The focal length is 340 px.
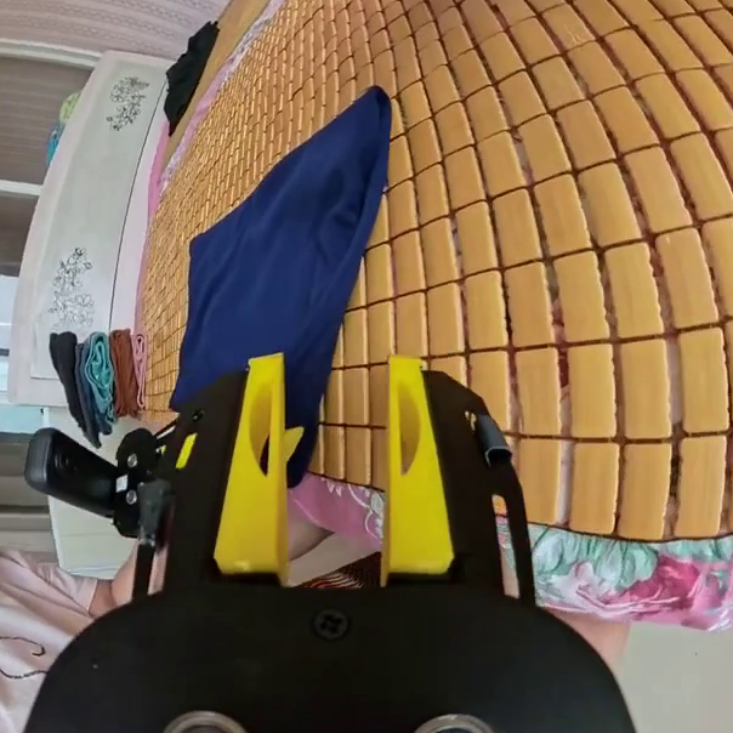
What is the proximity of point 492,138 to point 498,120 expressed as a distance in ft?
0.048

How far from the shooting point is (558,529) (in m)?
0.148

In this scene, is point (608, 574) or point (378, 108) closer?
point (608, 574)

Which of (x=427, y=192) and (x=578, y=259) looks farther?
(x=427, y=192)

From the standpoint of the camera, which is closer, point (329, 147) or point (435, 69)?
point (435, 69)

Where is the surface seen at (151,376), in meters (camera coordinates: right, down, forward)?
(-0.663, 0.034, 0.920)

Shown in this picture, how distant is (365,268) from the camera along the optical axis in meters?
0.261

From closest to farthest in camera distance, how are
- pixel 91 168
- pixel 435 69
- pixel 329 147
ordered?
pixel 435 69
pixel 329 147
pixel 91 168

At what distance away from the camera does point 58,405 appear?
44.78 inches

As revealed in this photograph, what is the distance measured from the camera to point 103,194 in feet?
4.068

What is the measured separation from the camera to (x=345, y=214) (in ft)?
0.905

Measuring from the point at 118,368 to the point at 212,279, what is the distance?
29.74 inches

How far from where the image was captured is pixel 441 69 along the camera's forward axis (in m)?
0.205

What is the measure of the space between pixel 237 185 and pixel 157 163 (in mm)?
1433

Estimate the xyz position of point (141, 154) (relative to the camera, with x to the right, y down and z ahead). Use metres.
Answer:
(-1.172, -1.128, 1.342)

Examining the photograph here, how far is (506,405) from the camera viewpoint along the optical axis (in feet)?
0.572

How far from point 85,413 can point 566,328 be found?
4.273ft

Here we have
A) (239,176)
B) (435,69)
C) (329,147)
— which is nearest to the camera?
(435,69)

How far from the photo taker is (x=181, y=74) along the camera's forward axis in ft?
3.805

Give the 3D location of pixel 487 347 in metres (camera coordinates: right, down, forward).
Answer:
(0.067, -0.010, 0.184)

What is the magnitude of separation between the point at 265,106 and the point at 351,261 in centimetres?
43.7

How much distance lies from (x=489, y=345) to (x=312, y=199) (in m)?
0.231

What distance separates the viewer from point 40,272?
106.9 cm
